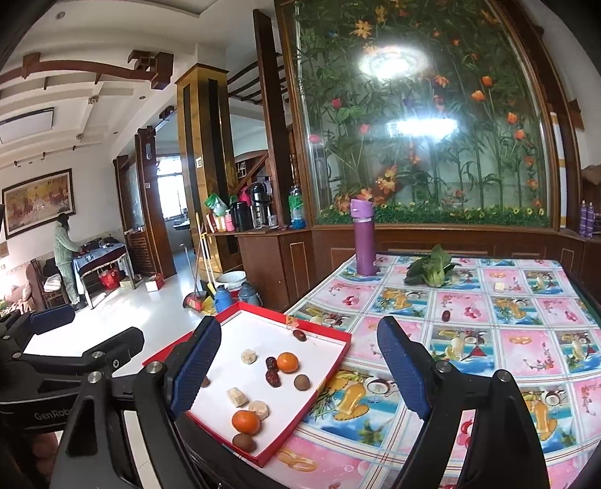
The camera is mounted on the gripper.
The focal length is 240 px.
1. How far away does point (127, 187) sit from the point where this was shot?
Roughly 3641 mm
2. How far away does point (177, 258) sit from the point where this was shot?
Roughly 3954 mm
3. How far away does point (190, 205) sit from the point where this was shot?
Roughly 2226 mm
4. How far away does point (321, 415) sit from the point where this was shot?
Roughly 242 mm
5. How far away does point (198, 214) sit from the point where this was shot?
Roughly 2097 mm
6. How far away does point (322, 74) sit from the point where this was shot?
Roughly 1390 mm
